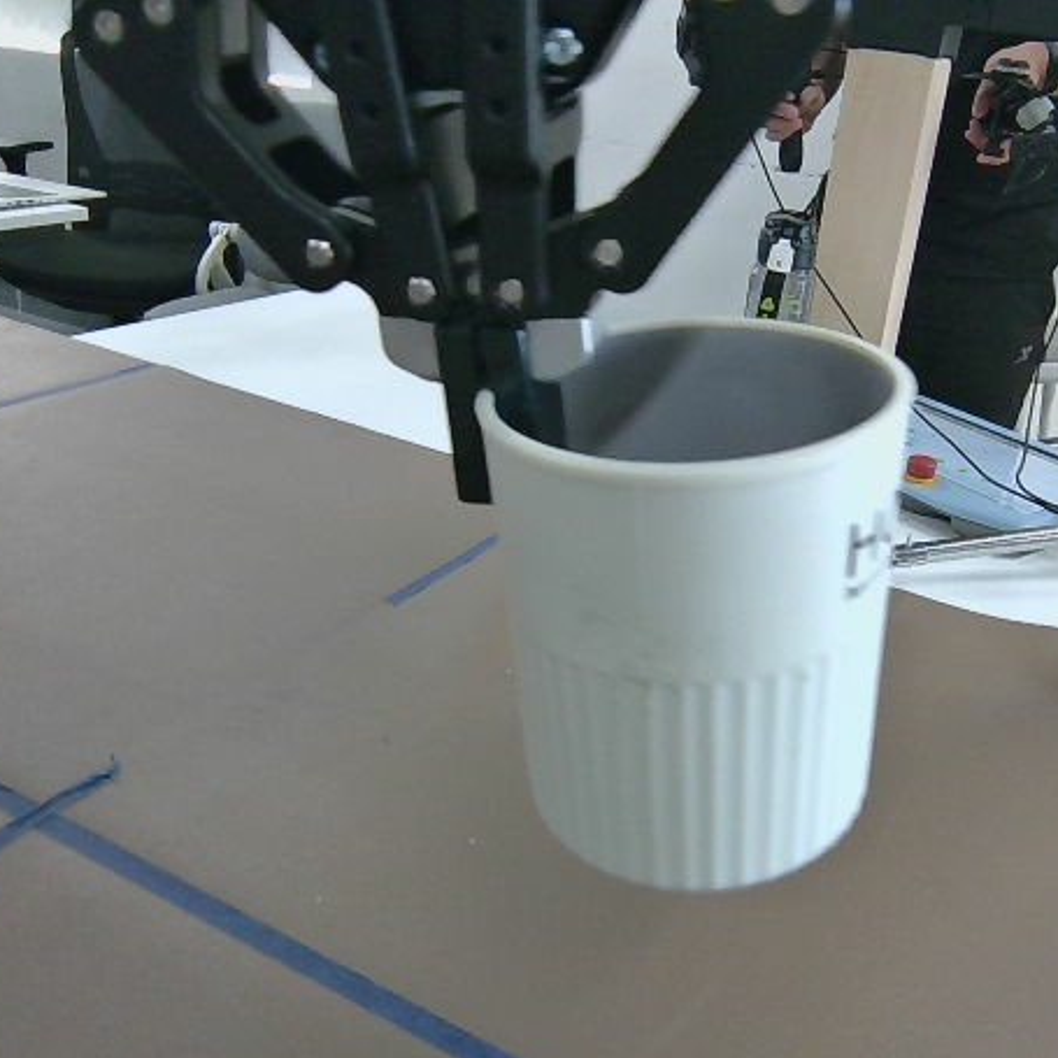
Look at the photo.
How long is the cup physically?
About 0.112 m.
How broad is the cup?
About 0.069 m.
What's the camera depth reading for the cup?
About 0.169 m.
